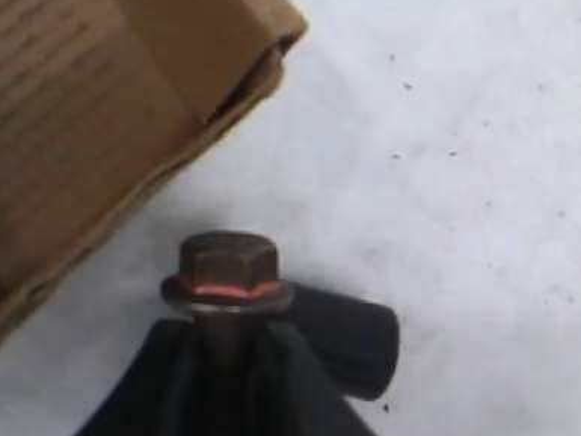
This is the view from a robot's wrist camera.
Q: Please tell me whether pixel (138, 243) or pixel (233, 329) is farther from the camera.
A: pixel (138, 243)
Q: closer to camera: pixel (221, 326) or pixel (89, 266)?
A: pixel (221, 326)
Q: depth of pixel (569, 326)
Answer in m.
A: about 0.165 metres
Q: At what distance from the camera does pixel (177, 135) appear in m?
A: about 0.144 metres
